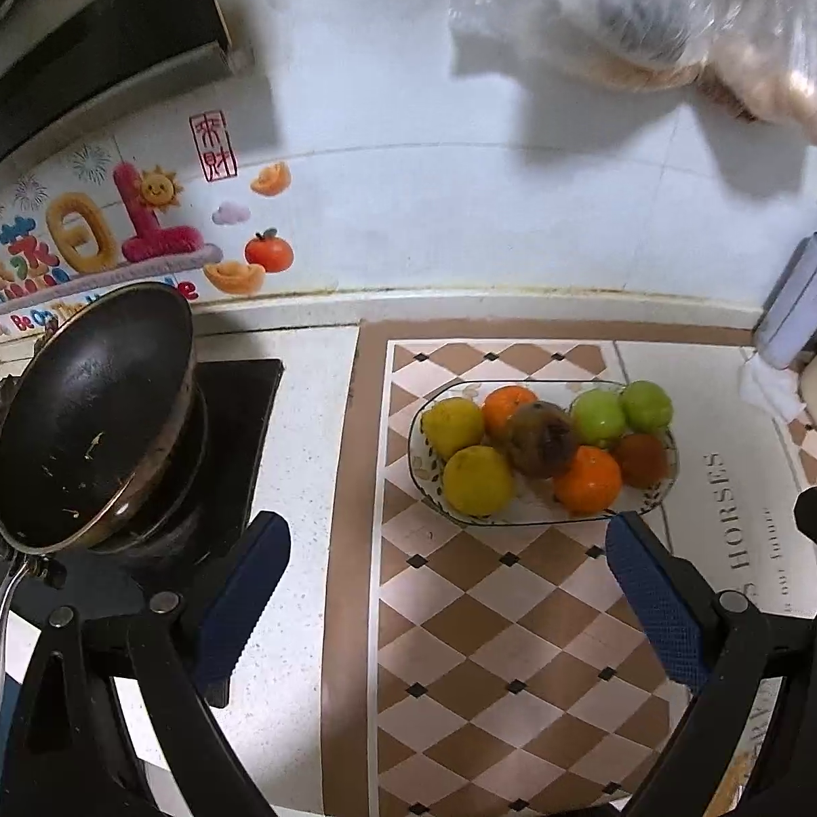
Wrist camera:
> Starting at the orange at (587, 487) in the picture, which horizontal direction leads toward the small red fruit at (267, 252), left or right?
left
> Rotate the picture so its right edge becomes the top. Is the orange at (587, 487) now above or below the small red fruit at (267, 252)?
above
